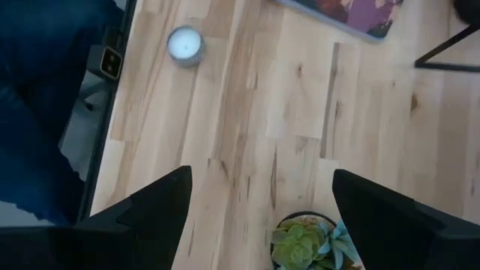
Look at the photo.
* **the small potted plant located at (312, 246) along-axis offset from the gripper tips:** 14.0 centimetres
* **the small potted plant located at (312, 246) left-right relation to gripper:** right
